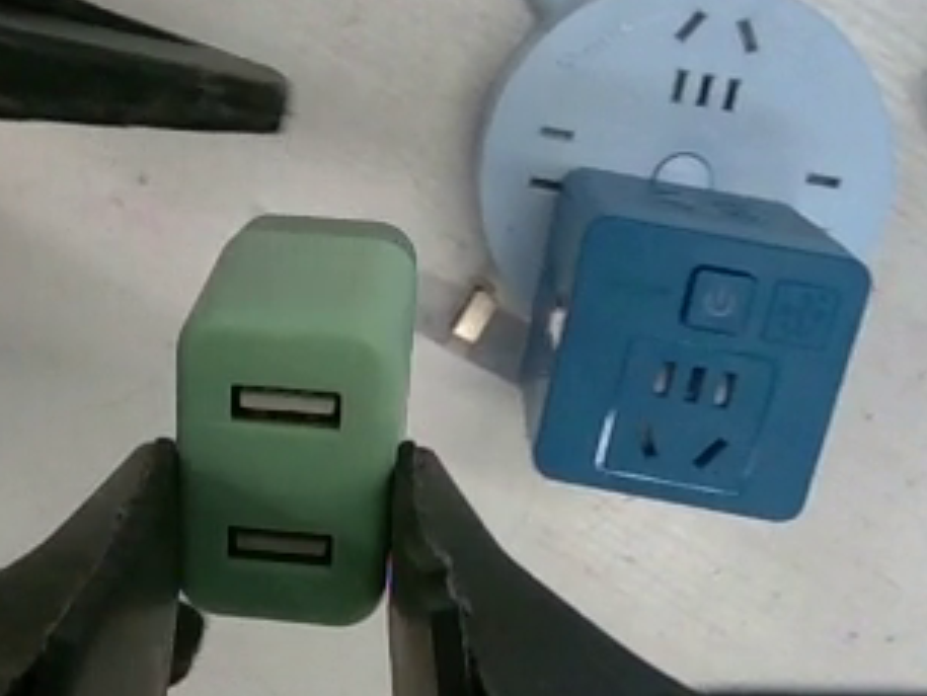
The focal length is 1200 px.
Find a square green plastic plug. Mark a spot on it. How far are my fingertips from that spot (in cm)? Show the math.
Where the fingertips would meet: at (287, 476), depth ≈ 14.9 cm
Square green plastic plug: at (293, 357), depth ≈ 13.1 cm
Ahead = object depth - fingertip depth = 13.1 - 14.9 = -1.8 cm
Right of the fingertips ≈ 0.1 cm
Down from the fingertips ≈ -1.5 cm
Straight-line distance = sqrt(ahead^2 + right^2 + down^2) = sqrt((-1.8)^2 + 0.1^2 + (-1.5)^2) = 2.3 cm
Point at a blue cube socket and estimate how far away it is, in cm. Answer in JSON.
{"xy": [697, 311], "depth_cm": 24.1}
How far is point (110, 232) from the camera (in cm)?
34.3
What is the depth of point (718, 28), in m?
0.283
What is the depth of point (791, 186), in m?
0.291
